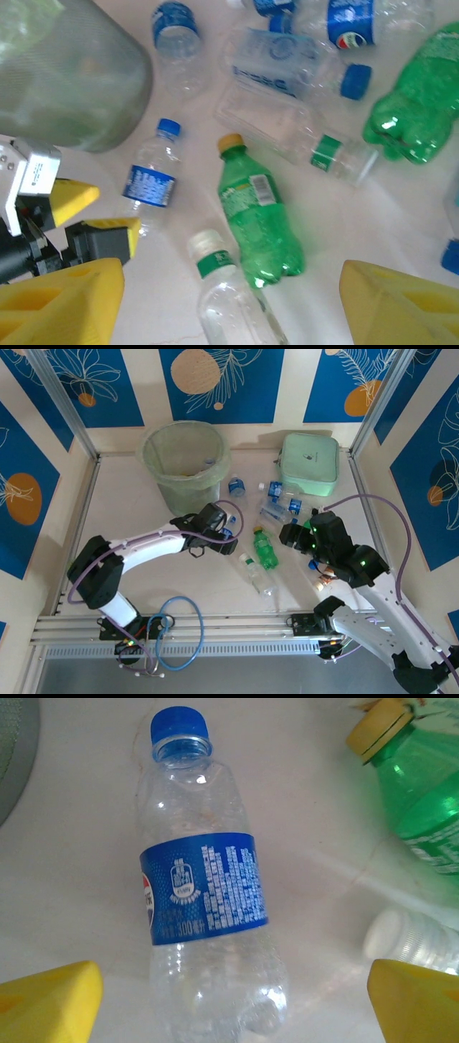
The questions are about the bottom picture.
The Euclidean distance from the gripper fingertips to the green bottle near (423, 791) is 12.9 cm.
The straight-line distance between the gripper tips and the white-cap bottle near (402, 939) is 10.0 cm.
